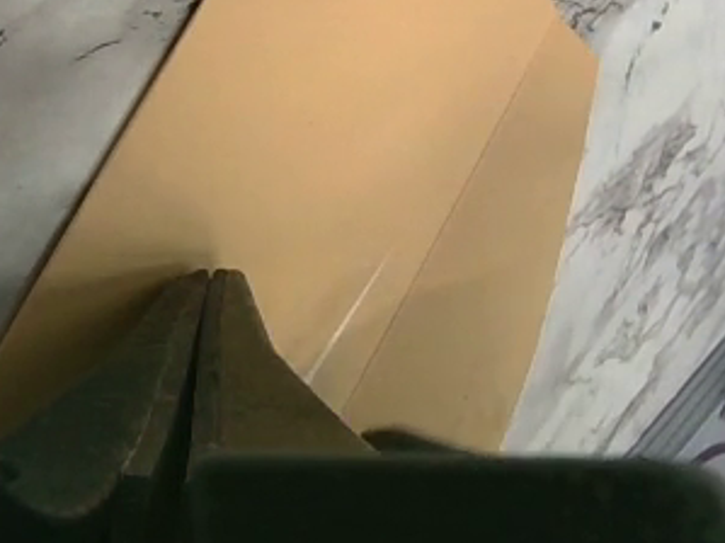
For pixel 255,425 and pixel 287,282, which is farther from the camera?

pixel 287,282

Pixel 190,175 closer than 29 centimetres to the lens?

yep

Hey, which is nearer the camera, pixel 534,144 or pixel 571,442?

pixel 534,144

